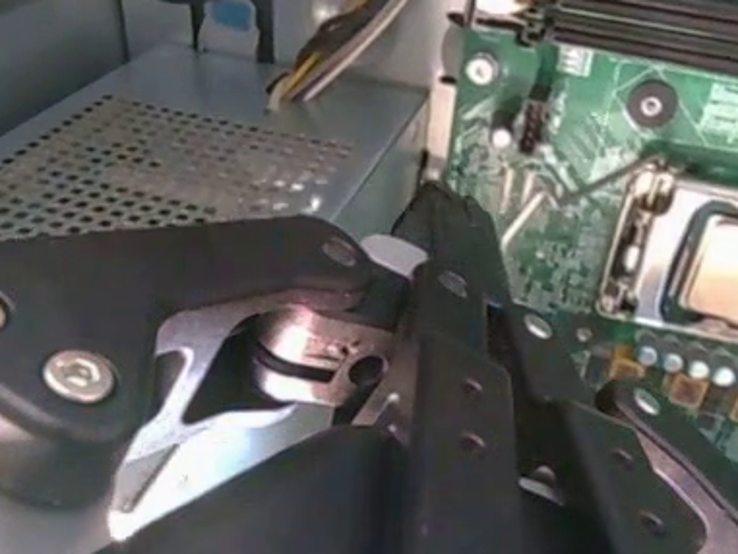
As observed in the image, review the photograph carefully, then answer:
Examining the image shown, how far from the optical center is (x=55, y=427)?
0.223ft

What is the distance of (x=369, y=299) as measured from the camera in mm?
117

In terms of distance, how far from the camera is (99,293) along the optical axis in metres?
0.09

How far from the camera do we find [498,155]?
21.5cm

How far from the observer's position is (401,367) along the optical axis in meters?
0.10

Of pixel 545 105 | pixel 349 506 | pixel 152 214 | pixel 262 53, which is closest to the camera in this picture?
pixel 349 506

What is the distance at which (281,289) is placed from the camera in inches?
4.04

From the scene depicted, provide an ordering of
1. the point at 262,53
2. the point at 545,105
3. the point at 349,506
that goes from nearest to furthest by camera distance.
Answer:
the point at 349,506 < the point at 545,105 < the point at 262,53

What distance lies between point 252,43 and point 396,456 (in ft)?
0.57

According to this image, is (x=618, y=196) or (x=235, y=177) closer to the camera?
(x=235, y=177)

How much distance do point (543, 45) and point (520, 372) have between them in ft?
0.36

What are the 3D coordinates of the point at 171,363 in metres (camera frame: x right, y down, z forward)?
(-0.024, 0.010, 0.093)

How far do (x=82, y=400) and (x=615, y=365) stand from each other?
0.19 meters

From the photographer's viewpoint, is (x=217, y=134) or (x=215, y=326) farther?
(x=217, y=134)

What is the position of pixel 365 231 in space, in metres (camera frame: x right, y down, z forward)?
(-0.001, -0.011, 0.191)

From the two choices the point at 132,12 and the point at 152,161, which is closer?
the point at 152,161

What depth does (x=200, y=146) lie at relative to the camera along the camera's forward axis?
189 millimetres

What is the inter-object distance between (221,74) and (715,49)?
0.13 metres

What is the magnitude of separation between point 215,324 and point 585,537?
0.05m

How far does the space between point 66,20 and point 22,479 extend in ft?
0.61

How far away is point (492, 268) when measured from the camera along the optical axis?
138 millimetres

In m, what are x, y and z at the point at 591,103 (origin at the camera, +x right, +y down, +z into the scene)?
(0.058, -0.045, 0.198)

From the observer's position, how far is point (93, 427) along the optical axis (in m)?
0.07
